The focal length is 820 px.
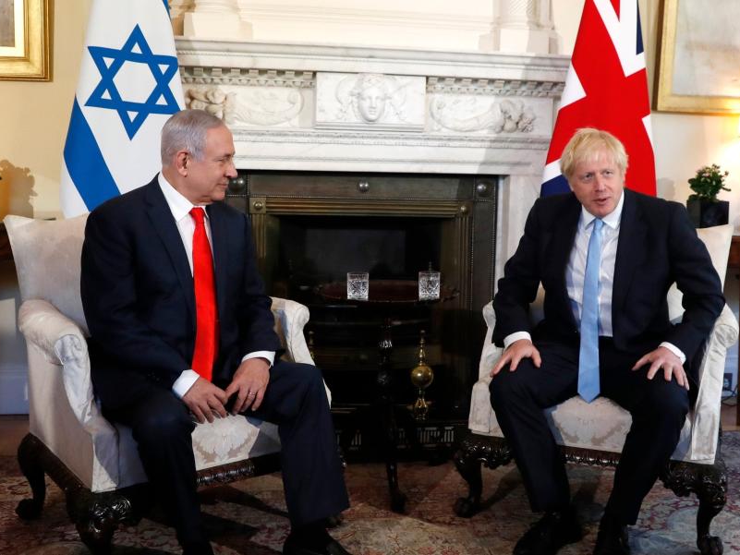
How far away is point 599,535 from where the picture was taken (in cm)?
242

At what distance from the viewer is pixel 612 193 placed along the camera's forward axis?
8.49 feet

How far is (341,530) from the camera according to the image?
2666mm

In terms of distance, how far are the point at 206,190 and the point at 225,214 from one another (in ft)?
0.46

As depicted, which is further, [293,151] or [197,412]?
[293,151]

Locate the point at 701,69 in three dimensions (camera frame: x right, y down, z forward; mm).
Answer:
(1695, -1063, 4174)

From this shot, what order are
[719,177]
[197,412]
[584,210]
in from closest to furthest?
[197,412] < [584,210] < [719,177]

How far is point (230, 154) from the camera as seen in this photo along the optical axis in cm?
240

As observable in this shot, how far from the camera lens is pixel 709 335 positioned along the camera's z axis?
250 cm

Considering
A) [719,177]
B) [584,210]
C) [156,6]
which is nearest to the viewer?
[584,210]

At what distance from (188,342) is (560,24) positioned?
8.40 feet

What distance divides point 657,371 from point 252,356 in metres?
1.21

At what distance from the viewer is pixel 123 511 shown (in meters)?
2.19

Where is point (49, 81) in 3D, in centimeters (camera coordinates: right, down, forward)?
(-147, -90, 380)

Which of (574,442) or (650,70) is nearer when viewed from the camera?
(574,442)

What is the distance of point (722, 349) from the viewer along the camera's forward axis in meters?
2.49

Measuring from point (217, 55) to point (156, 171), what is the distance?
61 cm

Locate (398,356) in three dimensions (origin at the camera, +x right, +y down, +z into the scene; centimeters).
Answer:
(14, 39, 406)

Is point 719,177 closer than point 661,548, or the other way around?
point 661,548

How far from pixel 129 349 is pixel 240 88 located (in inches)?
69.6

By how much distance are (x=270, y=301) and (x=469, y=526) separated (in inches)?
39.0

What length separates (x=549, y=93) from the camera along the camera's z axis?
3.87 m

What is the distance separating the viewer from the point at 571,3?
395 centimetres
